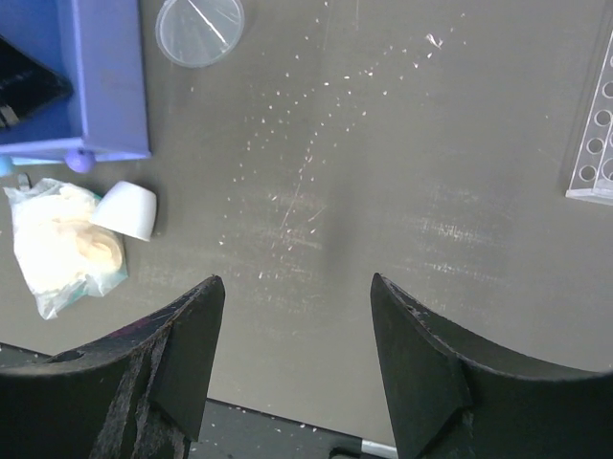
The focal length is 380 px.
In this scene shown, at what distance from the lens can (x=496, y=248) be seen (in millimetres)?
275

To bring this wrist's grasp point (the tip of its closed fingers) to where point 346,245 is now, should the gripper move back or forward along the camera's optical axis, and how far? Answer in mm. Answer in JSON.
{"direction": "forward", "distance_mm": 142}

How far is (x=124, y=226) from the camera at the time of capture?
280mm

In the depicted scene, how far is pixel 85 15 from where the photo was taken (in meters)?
0.240

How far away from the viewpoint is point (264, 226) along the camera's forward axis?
29.9 centimetres

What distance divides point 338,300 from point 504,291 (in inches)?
4.86

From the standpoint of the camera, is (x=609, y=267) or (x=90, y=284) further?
(x=90, y=284)

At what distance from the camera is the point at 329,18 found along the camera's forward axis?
279 mm

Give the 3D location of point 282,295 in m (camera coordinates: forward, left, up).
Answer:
(0.302, 0.020, -0.051)

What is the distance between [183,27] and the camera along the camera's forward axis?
11.62 inches

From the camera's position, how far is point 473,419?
2.46 inches

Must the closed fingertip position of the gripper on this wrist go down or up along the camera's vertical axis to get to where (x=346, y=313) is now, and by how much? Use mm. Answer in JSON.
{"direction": "down", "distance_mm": 43}

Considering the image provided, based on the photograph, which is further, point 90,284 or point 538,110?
point 90,284

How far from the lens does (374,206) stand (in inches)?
11.23

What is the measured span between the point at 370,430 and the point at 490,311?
0.135 m

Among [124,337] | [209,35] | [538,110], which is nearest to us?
[124,337]

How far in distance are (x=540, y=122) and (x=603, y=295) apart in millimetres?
132

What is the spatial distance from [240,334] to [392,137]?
19.7 centimetres

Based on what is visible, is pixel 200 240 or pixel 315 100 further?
pixel 200 240

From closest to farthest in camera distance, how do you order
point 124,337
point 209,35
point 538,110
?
point 124,337 < point 538,110 < point 209,35

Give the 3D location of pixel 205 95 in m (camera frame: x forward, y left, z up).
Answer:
(0.297, 0.080, 0.110)

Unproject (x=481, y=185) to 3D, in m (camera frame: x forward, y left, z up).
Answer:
(0.273, -0.128, 0.034)

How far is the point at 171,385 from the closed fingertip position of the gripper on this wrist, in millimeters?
68

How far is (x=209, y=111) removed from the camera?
0.977 ft

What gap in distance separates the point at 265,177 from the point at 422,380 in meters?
0.230

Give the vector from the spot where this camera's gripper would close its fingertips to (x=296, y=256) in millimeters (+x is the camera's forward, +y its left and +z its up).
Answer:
(148, 4, 1)

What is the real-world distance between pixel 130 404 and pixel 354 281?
23.5 cm
